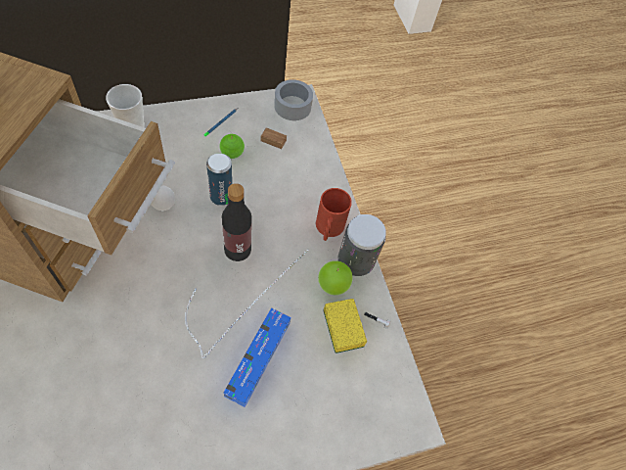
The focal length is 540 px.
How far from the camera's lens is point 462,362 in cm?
201.2

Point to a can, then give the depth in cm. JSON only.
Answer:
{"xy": [219, 177], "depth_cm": 116.9}

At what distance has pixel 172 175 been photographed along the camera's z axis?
129.5 centimetres

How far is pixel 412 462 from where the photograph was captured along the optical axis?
5.961 ft

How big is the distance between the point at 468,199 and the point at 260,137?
1304mm

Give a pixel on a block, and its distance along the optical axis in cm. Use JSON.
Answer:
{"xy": [273, 138], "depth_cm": 135.6}

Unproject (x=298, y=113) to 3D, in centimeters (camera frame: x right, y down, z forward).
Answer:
(-3.6, -31.3, 140.0)

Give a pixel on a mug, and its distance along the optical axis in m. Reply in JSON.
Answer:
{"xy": [330, 219], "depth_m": 1.176}

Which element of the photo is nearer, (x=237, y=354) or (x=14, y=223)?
(x=14, y=223)

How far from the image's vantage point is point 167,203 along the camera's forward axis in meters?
1.209

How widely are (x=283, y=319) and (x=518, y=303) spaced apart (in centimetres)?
137.8

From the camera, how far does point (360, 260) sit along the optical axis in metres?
1.143

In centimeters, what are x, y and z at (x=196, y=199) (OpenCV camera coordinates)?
(-27.3, -8.3, 126.9)

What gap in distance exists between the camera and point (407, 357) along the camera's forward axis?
112.8 cm

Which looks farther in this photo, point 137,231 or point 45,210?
point 137,231

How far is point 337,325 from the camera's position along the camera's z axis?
1.113 metres

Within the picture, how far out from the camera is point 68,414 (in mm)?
1005

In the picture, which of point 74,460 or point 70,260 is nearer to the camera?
point 74,460

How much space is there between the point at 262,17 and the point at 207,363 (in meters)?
1.050

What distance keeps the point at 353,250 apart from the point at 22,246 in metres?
0.606
